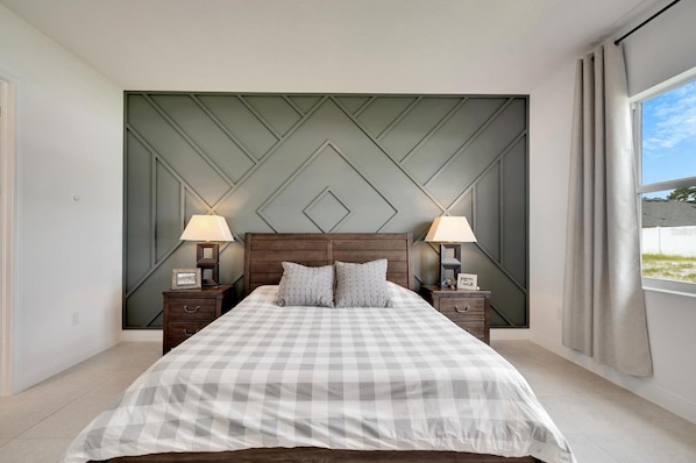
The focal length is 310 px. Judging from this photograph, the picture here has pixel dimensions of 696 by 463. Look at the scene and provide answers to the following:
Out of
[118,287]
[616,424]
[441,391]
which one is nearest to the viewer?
[441,391]

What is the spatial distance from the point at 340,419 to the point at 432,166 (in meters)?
2.90

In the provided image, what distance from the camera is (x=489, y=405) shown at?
1.32 metres

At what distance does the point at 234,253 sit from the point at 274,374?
235 cm

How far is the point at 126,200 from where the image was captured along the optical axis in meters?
3.43

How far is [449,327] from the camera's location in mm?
1991

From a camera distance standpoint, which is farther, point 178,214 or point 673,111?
point 178,214

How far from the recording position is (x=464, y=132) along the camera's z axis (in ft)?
11.7

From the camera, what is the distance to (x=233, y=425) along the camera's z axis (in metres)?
1.26

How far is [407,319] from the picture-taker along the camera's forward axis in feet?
7.22

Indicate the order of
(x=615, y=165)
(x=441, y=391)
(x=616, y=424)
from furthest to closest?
(x=615, y=165) > (x=616, y=424) > (x=441, y=391)

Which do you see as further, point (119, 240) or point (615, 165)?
point (119, 240)

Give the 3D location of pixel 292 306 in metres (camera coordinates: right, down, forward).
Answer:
(-0.46, 0.62, 2.59)

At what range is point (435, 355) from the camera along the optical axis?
154 centimetres

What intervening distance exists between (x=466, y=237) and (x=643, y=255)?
4.27 feet

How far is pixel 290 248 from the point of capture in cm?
335

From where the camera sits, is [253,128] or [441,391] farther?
[253,128]

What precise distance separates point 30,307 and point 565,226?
4720mm

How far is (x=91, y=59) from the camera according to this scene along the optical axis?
2.83 metres

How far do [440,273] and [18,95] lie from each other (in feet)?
12.9

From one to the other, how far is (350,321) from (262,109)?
2.54m

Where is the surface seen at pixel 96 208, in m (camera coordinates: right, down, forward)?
(-2.51, -0.23, 3.05)

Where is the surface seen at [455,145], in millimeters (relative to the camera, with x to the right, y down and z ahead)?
(1204, -963, 3566)
